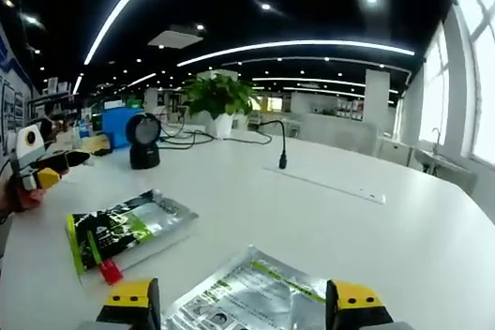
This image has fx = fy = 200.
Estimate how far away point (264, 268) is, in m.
0.174
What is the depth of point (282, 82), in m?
4.869
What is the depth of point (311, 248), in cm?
21.2
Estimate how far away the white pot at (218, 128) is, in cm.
99.2
